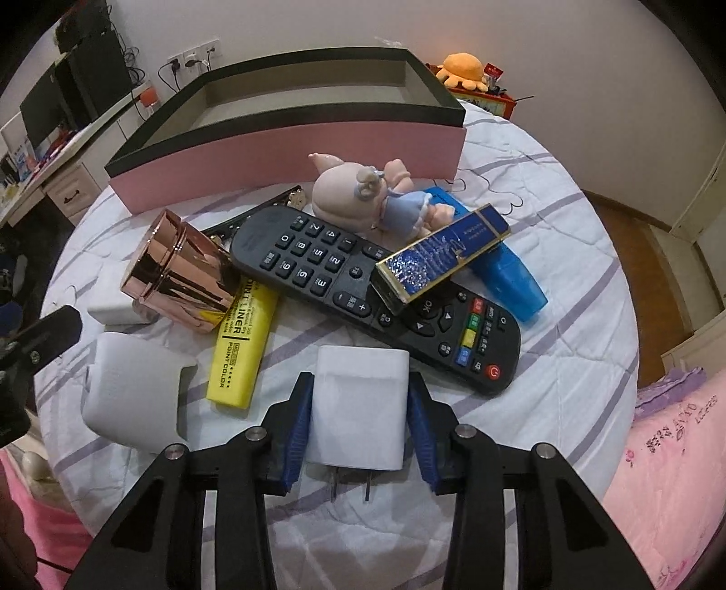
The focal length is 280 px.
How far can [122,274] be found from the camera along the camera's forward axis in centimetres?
12.9

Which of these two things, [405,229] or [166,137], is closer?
[405,229]

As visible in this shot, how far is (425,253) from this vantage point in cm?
11.1

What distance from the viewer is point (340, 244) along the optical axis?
5.04 inches

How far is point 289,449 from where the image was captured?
75mm

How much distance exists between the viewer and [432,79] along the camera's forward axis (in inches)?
6.90

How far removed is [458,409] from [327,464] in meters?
0.061

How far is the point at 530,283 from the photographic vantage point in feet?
0.422

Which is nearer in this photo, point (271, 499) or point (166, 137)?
point (271, 499)

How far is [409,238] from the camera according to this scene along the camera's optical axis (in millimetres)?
143

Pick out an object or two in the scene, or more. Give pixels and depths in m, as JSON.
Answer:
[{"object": "blue-gold box", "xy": [445, 253], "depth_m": 0.113}, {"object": "rose-gold jar", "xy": [182, 272], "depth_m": 0.105}, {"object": "pig figurine", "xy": [363, 194], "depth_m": 0.126}, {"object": "white charger", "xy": [358, 399], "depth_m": 0.102}, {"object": "yellow highlighter", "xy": [242, 338], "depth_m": 0.121}, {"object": "blue highlighter", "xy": [507, 276], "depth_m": 0.131}]

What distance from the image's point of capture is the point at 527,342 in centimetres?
12.6

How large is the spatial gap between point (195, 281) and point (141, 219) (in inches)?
5.75

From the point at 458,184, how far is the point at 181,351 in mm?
210

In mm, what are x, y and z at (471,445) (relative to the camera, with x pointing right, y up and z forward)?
(33, -39, 70)

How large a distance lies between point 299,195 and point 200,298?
92 millimetres

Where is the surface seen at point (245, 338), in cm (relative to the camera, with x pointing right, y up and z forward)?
(-5.2, -1.2, 12.1)

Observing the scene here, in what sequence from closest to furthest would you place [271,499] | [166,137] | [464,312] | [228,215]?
[271,499] < [464,312] < [228,215] < [166,137]
